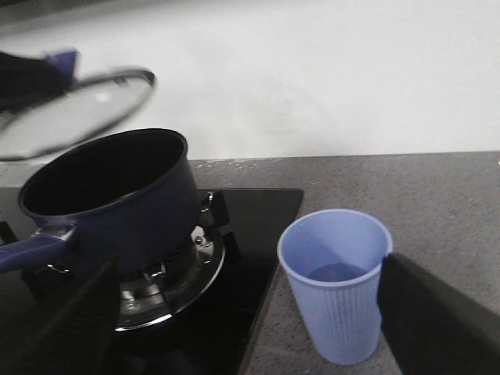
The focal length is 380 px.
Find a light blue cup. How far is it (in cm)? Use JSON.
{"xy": [332, 250], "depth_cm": 32.1}
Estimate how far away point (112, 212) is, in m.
0.322
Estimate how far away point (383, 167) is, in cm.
54.4
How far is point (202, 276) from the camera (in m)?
0.415
